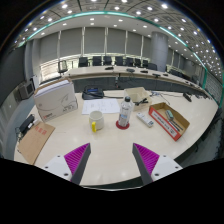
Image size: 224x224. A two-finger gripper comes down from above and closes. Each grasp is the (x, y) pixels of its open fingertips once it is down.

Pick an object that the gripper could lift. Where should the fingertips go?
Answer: [[122, 99], [132, 104]]

